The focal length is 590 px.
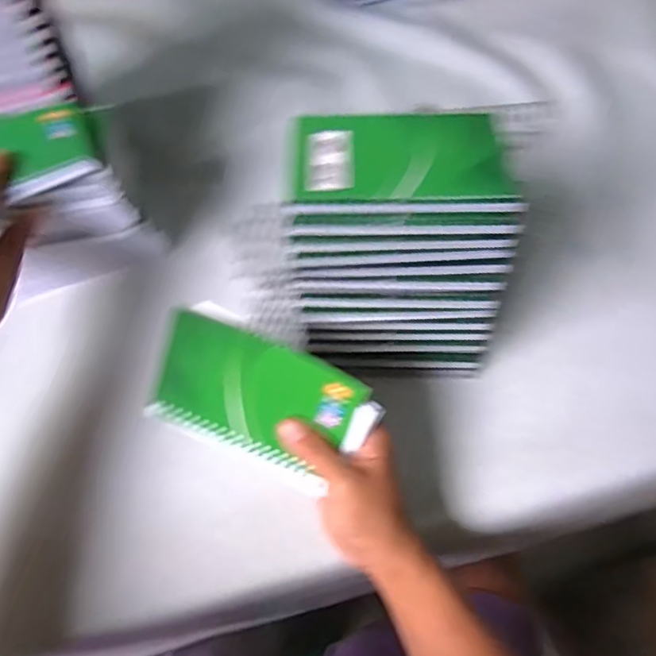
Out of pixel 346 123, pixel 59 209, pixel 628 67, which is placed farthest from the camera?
pixel 628 67

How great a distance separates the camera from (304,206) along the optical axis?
33.3 centimetres

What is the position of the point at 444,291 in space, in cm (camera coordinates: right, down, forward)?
(7.5, -2.4, 38.1)

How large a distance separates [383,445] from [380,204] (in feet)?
0.47

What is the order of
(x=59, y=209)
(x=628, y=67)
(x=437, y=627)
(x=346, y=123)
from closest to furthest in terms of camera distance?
(x=437, y=627)
(x=346, y=123)
(x=59, y=209)
(x=628, y=67)

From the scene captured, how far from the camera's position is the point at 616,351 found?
474 mm

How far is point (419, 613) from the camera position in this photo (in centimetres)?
33.9

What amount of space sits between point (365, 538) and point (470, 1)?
0.65 meters

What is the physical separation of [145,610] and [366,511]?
0.530ft

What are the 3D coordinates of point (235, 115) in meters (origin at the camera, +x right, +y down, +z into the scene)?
(-0.098, -0.226, 0.628)

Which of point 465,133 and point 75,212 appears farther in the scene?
point 75,212

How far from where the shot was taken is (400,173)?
0.35 m

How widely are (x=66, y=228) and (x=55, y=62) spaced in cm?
12.7

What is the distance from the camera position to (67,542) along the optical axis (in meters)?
0.40

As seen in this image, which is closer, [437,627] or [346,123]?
[437,627]

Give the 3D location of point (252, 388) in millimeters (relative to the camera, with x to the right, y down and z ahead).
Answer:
(-48, 39, 375)

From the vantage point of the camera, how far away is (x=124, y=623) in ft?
1.23

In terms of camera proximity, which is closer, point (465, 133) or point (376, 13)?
point (465, 133)

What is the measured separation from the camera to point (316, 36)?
2.258 feet

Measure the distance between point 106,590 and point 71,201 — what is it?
0.887 feet

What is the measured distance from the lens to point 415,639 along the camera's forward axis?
1.115ft

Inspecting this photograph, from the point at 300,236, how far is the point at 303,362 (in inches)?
3.00

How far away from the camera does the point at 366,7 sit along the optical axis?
28.05 inches
